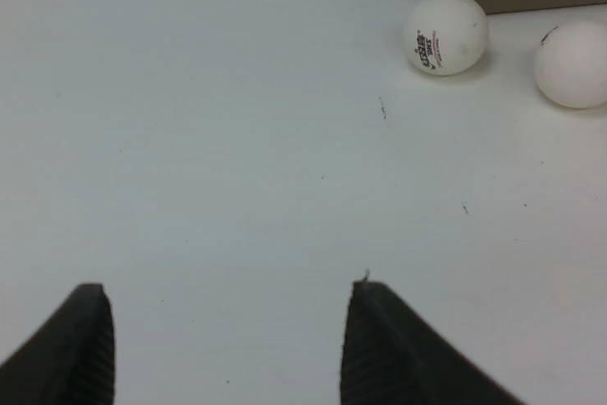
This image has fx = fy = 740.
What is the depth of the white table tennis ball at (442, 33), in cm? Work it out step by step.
Physical size ≈ 3.8 cm
Endpoints: (404, 33), (488, 33)
Apparent size = 488 − 404 = 84 px
Distance = focal length × physical size ÷ apparent size = 740 × 3.8 ÷ 84 = 33.5 cm
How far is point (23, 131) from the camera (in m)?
0.357
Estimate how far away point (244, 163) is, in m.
0.330
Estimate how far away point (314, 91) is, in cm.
36.4
